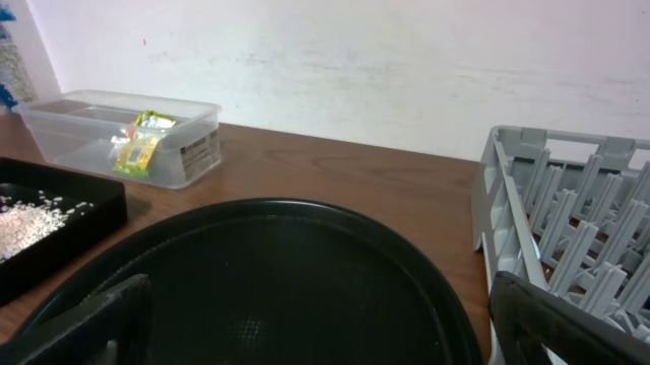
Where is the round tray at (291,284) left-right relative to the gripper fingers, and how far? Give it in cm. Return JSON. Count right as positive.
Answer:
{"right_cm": -3.1}
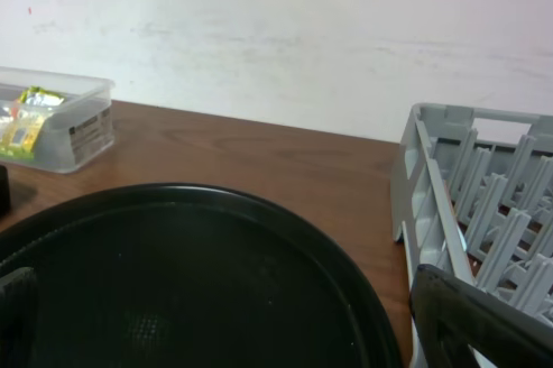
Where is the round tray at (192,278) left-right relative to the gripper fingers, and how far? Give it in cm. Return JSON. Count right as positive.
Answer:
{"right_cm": -3.1}
